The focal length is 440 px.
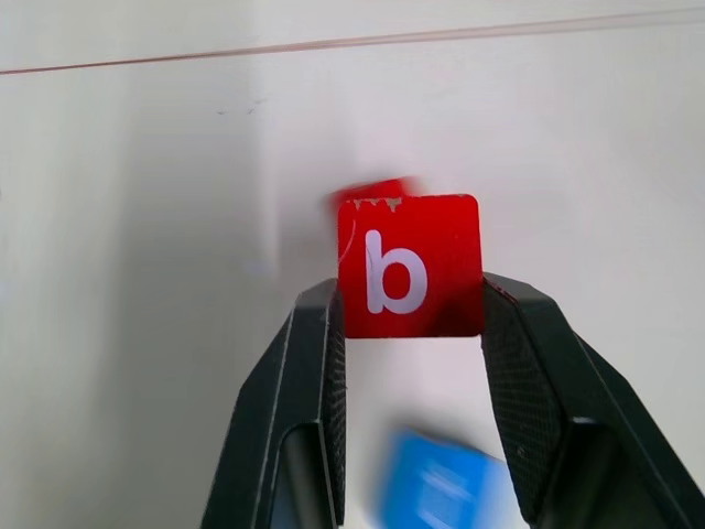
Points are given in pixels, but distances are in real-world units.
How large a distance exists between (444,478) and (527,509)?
0.06 meters

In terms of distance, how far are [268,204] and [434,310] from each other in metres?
0.10

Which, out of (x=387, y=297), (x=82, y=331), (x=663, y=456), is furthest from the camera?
(x=82, y=331)

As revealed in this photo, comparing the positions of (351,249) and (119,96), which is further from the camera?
(119,96)

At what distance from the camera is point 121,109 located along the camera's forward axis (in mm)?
183

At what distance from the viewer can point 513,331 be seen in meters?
0.07

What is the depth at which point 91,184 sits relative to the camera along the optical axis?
172mm

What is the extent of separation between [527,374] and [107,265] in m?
0.15

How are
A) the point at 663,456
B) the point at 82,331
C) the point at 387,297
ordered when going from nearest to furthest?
the point at 663,456 < the point at 387,297 < the point at 82,331

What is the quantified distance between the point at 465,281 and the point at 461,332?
0.037 feet

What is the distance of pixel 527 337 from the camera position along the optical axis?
0.227ft

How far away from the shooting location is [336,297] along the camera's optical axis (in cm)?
9.3

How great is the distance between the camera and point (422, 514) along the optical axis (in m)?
0.12

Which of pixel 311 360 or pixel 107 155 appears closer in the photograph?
pixel 311 360

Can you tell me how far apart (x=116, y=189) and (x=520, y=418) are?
167 millimetres

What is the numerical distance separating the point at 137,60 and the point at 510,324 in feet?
0.64

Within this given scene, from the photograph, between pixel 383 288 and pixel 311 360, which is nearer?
pixel 311 360

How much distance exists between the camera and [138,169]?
0.17 meters

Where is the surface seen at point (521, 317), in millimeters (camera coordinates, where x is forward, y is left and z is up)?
(73, -30, -9)

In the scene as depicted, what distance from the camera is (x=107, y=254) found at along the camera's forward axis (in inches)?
6.45

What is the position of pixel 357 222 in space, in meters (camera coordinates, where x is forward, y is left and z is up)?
(0.102, -0.003, 0.010)

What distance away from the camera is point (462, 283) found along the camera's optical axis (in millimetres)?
97

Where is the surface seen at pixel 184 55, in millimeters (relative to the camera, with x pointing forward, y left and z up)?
(191, 73, 94)
